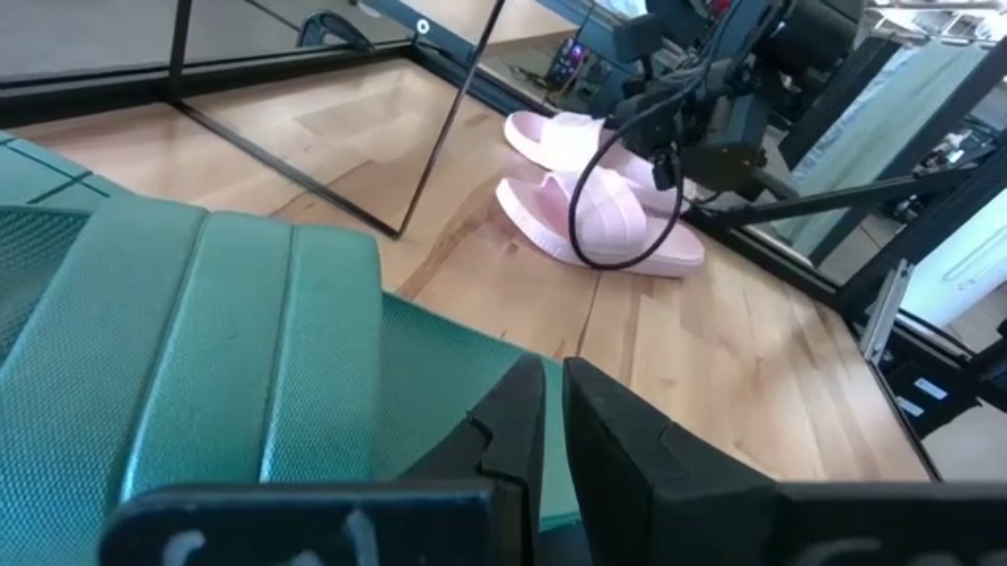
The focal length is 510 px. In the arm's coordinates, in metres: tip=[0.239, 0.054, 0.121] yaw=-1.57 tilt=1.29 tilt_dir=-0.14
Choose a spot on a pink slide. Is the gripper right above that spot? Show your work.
Pink slide: at (617, 228)
Where the gripper would land: below the picture
Error right in the picture ≈ 0.150 m
Error up in the picture ≈ 0.330 m
Picture right, in the arm's axes = (cos(yaw), sin(yaw)) = (cos(-1.57), sin(-1.57)) = (0.001, -1.000)
Picture up, in the arm's axes = (-sin(yaw), cos(yaw)) = (1.000, 0.001)
Move = error right × picture right + error up × picture up = 0.150 × (0.001, -1.000) + 0.330 × (1.000, 0.001) = (0.330, -0.150) m
New position = tip + move = (0.239, 0.054) + (0.330, -0.150) = (0.569, -0.096) m
Distance to move = √(0.330² + (-0.150)²) = 0.362 m
Lined up (within 0.02 m)? 0.362 ≥ 0.02, so no
